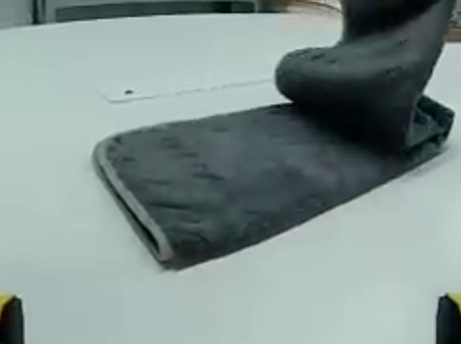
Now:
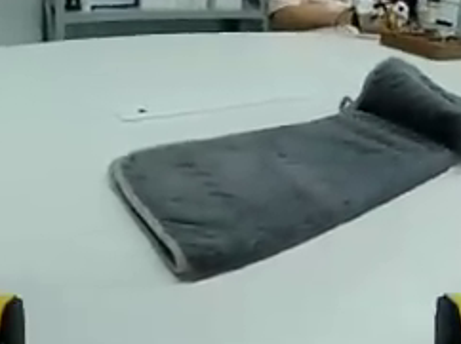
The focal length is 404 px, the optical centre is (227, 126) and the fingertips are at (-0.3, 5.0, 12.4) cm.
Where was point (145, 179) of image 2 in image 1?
[131, 162]
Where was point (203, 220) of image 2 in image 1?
[190, 204]
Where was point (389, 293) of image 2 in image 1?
[384, 286]
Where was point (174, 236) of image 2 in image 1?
[159, 222]
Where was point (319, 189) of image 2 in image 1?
[311, 169]
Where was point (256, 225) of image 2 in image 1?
[245, 208]
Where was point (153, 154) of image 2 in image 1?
[139, 136]
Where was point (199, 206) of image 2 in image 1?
[185, 189]
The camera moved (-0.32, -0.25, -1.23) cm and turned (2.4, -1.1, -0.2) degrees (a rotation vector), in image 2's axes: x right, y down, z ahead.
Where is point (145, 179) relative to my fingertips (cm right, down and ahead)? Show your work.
Match in image 1: (131, 162)
Lens distortion: small
Corrected for the turn = (131, 162) rotated by (-2.4, 1.1, 0.2) degrees = (139, 179)
Disparity in x = 139 - 145 = -6 px, too small to triangulate
Depth by eye ≈ 33.7 cm
Right of the camera ≈ -7.0 cm
Down from the camera ≈ 4.6 cm
Offset = (right, down, depth) - fingertips = (-7.0, 4.6, 33.7) - (-0.3, 5.0, 12.4) = (-6.7, -0.4, 21.3) cm
Between the fingers? no
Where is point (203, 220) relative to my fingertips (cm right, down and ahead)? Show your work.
Match in image 1: (190, 204)
Lens distortion: small
Corrected for the turn = (190, 204) rotated by (-2.4, 1.1, 0.2) degrees = (197, 221)
Disparity in x = 197 - 203 = -6 px, too small to triangulate
Depth by eye ≈ 28.4 cm
Right of the camera ≈ -1.7 cm
Down from the camera ≈ 6.8 cm
Offset = (right, down, depth) - fingertips = (-1.7, 6.8, 28.4) - (-0.3, 5.0, 12.4) = (-1.4, 1.8, 16.0) cm
Between the fingers? no
